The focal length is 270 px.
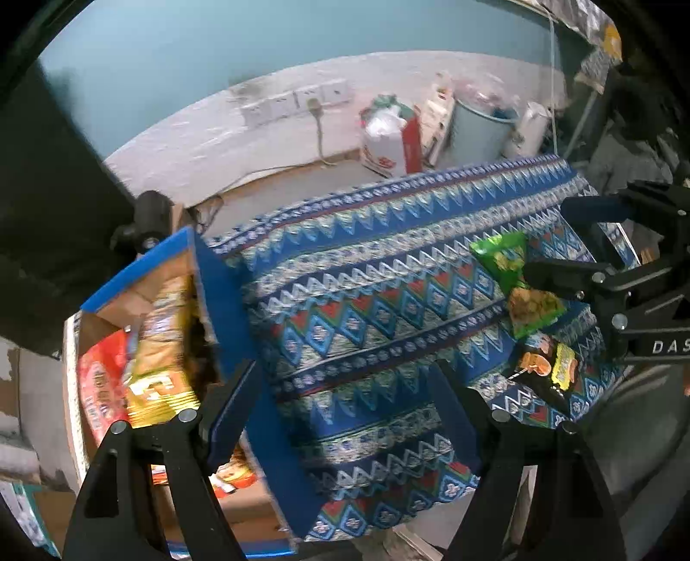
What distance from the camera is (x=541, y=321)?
24.1 cm

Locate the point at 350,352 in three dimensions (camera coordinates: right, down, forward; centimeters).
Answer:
(0.7, 6.2, 26.2)

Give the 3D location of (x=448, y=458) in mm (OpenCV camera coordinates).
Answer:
(103, 165, 207)

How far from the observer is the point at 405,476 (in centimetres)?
20.1

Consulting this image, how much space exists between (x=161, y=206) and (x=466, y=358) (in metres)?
0.95

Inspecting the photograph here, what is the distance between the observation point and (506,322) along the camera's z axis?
10.93 inches

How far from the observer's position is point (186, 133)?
23.65 inches

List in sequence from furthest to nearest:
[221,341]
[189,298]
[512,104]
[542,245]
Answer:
[512,104] > [542,245] > [189,298] > [221,341]

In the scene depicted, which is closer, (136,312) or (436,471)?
(436,471)

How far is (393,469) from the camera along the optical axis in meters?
0.21

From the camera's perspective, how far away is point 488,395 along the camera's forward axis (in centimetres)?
23.9

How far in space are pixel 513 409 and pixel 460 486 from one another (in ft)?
0.33

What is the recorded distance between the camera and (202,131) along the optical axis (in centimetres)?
62.3

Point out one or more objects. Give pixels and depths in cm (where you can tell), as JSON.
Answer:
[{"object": "small carton", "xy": [228, 323], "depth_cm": 22.5}, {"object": "pale bucket", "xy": [483, 130], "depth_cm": 64.6}, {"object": "red bag", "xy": [99, 380]}, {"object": "patterned tablecloth", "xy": [366, 302], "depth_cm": 29.0}, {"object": "green snack bag", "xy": [532, 309], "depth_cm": 24.0}, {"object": "yellow bag", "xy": [164, 345], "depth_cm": 14.4}]

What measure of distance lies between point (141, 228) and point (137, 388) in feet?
2.48

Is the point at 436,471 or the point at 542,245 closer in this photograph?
the point at 436,471

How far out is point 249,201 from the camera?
0.87 meters

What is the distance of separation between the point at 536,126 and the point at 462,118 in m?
0.42
